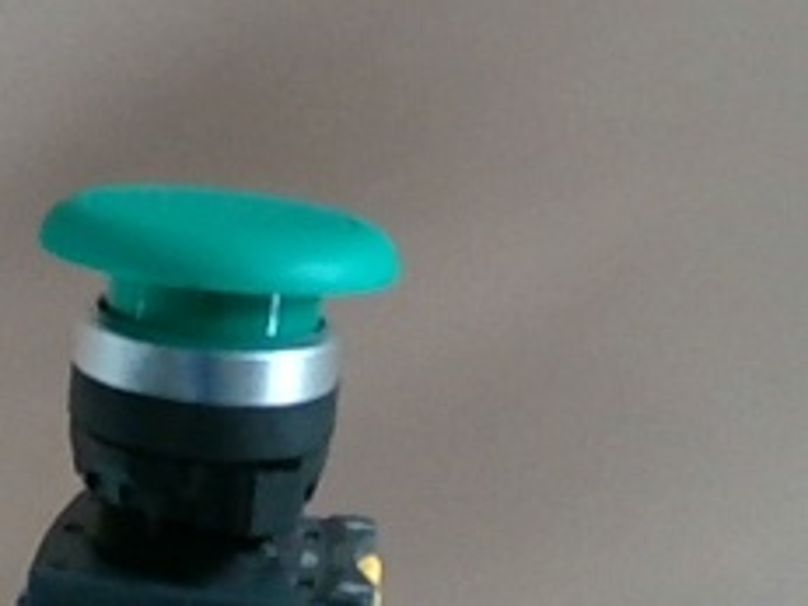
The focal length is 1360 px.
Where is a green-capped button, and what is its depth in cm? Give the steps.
Pixel: (218, 271)
Edge pixels: (75, 266), (397, 266)
Apparent size = 397 - 75 = 322 px
Real size ~ 3.5 cm
Depth = focal length * real size / apparent size = 1360 * 3.5 / 322 = 14.8 cm
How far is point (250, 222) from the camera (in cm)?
14.9
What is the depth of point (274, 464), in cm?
14.7
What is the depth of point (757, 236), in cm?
42.4
